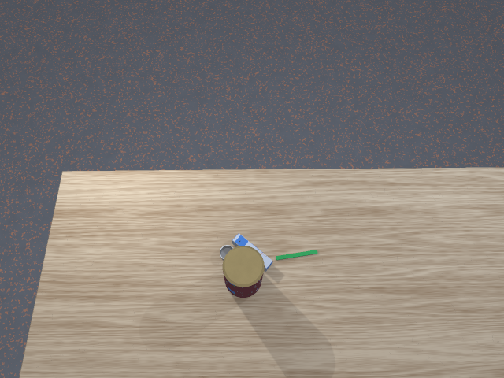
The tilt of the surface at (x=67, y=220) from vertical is 90°.
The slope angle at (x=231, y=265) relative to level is 0°.
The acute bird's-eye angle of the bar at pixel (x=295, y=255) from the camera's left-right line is 10°.
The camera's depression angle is 64°.
